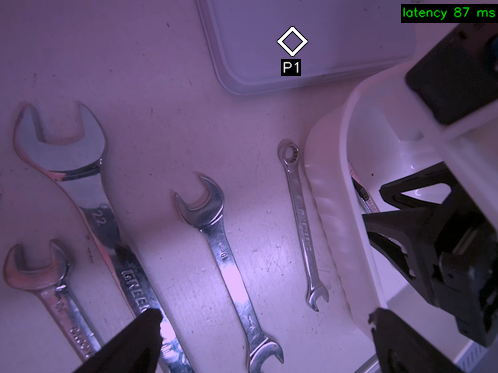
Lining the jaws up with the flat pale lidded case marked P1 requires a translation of 1 in right and 4 in up.
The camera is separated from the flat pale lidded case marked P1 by 7 in.
